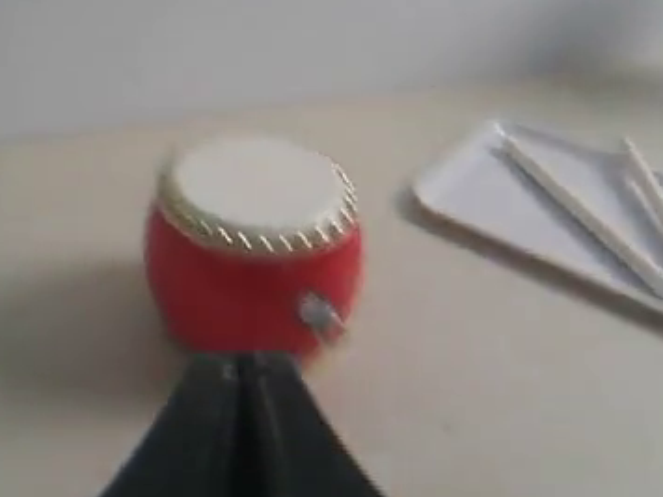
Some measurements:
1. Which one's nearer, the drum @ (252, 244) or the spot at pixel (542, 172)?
It's the drum @ (252, 244).
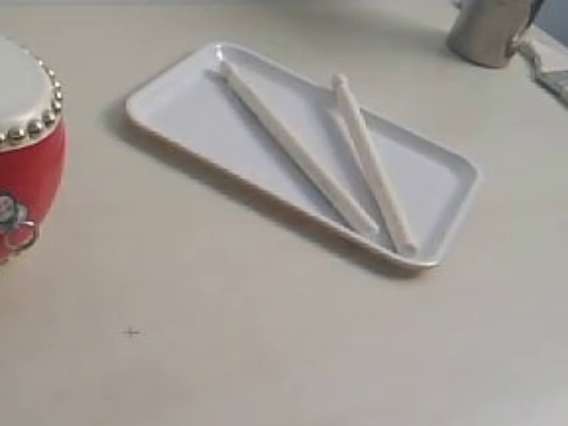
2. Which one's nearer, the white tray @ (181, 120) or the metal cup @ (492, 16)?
It's the white tray.
